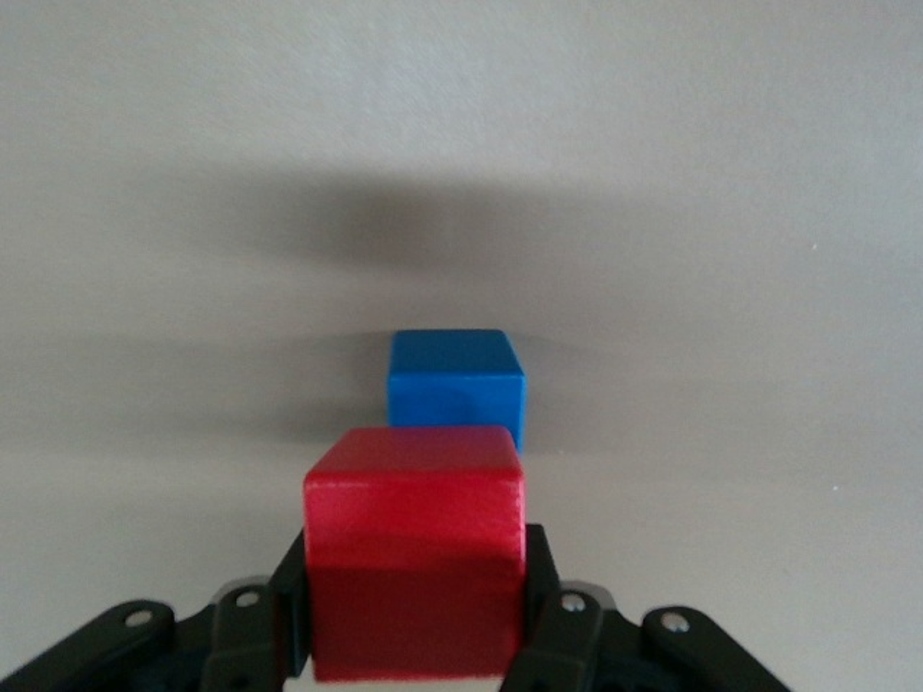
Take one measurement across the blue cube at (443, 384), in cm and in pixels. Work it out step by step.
Physical span: about 5.0 cm
Edges: (386, 380), (526, 392)
Apparent span = sqrt((526 - 386)^2 + (392 - 380)^2) = 141 px
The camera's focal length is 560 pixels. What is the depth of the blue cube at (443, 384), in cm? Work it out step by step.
Distance from the camera = focal length * physical span / apparent span = 560 * 5.0 / 141 = 19.9 cm
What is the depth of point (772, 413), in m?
0.27
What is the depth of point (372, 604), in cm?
12.8
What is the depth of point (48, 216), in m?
0.21
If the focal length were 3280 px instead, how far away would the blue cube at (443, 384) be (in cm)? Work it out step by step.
Distance from the camera = focal length * physical span / apparent span = 3280 * 5.0 / 141 = 116.3 cm
